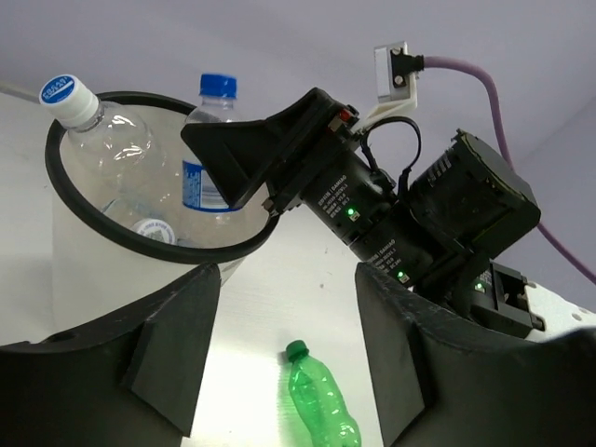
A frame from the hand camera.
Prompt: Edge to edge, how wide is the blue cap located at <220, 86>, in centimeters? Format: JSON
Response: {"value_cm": 2}

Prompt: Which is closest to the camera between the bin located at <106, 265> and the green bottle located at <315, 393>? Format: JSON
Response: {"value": "bin"}

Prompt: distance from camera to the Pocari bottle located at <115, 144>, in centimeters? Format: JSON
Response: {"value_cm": 29}

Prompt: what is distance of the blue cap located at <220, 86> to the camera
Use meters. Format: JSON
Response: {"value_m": 0.29}

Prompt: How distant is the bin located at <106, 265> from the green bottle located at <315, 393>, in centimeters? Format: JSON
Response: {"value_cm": 32}

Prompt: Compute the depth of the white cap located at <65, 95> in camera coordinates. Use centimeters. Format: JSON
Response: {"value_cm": 25}

